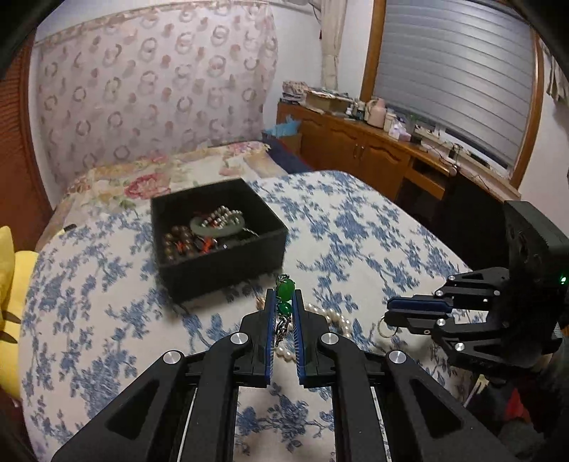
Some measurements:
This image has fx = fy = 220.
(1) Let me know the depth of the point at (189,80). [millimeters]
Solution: 1385
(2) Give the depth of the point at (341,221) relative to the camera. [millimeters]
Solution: 339
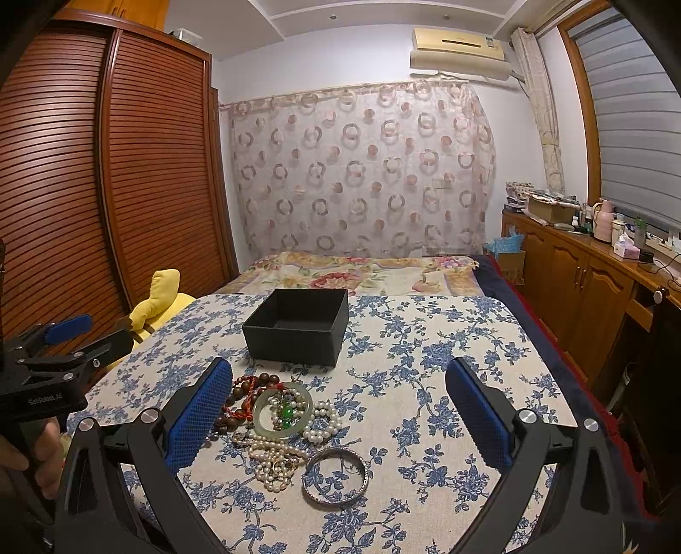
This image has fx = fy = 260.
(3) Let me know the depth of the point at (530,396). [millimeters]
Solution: 235
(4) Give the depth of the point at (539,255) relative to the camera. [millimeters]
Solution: 1400
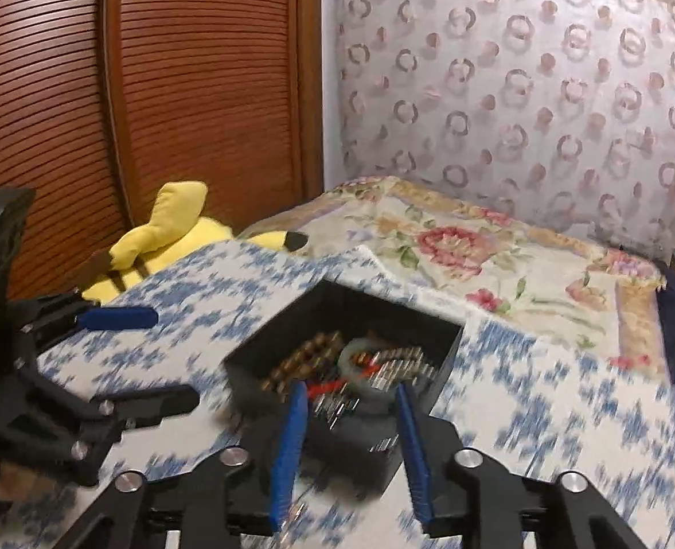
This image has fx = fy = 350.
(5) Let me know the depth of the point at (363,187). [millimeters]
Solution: 1394
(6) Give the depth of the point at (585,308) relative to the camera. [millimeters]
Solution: 788
